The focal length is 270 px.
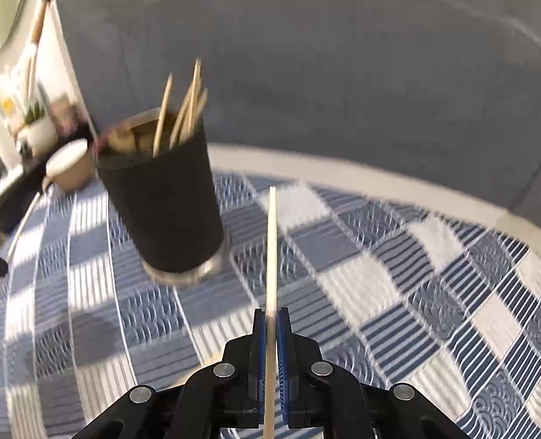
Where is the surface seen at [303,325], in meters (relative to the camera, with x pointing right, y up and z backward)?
(0.034, -0.105, -0.253)

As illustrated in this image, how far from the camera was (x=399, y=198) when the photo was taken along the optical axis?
39.0 centimetres

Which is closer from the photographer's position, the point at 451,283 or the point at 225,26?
the point at 451,283

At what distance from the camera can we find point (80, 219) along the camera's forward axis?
37.3cm

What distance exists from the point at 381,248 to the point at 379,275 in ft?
0.136

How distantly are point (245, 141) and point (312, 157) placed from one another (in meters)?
0.122

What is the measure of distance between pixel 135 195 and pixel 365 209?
0.297 meters

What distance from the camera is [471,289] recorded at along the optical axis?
268 millimetres

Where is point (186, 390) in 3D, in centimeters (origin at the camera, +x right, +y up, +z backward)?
(-2.5, -4.9, -6.4)

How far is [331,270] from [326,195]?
132 mm

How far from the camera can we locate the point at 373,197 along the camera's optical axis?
389mm

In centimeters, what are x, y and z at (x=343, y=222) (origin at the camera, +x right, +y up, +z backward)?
(9.8, -0.3, -35.2)

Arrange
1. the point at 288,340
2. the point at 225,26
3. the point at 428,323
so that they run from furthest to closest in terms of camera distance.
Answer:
the point at 225,26, the point at 428,323, the point at 288,340

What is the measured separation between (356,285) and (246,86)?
0.331 meters

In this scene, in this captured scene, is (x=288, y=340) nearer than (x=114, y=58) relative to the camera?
Yes

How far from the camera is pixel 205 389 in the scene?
0.065 meters

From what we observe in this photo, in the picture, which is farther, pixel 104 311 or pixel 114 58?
pixel 114 58

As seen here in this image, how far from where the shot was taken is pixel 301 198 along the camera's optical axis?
38.7 centimetres

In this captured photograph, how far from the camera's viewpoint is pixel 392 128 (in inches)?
14.23

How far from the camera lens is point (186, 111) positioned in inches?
9.15

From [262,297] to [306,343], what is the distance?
0.188m

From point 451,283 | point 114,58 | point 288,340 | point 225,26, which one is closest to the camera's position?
point 288,340

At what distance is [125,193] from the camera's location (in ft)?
0.656
